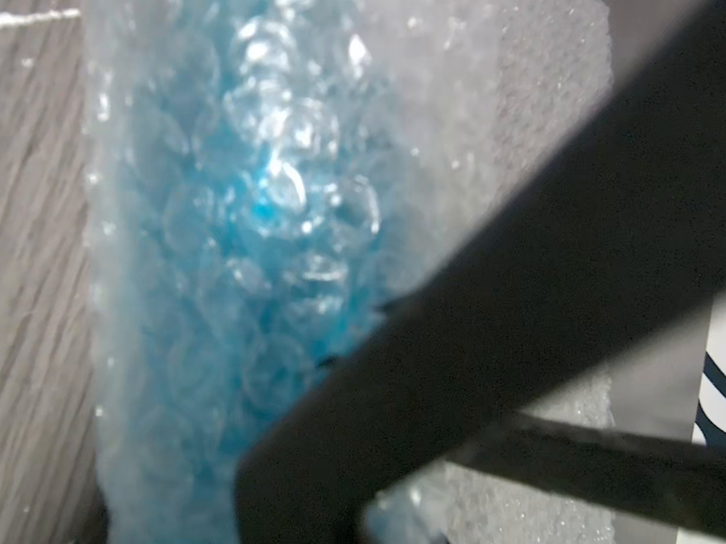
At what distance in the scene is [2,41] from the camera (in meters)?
0.065

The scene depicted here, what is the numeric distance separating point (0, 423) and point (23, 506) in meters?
0.017

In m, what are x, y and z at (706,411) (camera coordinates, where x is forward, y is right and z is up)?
(0.493, 0.330, -0.129)

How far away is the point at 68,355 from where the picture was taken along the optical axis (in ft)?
0.247

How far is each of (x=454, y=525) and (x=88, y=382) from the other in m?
0.148

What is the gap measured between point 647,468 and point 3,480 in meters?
0.112

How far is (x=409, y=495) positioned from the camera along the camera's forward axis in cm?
10.4

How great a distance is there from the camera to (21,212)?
68mm

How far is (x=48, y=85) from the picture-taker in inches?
2.80

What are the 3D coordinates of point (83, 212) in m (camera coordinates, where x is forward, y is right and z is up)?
(0.076, -0.061, 0.012)

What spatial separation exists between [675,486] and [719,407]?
525mm

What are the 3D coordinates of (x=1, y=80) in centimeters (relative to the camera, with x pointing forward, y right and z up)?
(6.5, -7.1, 3.6)

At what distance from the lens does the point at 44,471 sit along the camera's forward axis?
7.3cm

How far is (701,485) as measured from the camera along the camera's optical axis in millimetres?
67

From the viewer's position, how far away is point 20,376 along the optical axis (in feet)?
0.228

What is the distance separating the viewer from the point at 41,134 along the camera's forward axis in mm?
70
